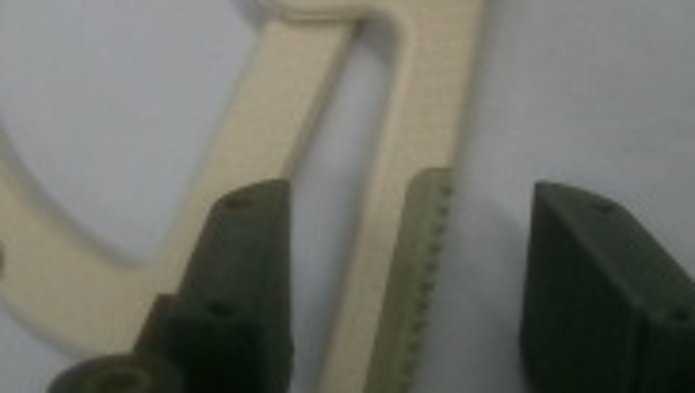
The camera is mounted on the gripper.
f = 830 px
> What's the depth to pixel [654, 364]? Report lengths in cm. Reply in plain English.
Depth: 7 cm.
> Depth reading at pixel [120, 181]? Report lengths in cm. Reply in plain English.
Its depth is about 12 cm.
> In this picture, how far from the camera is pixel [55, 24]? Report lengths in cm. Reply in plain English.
Depth: 12 cm.
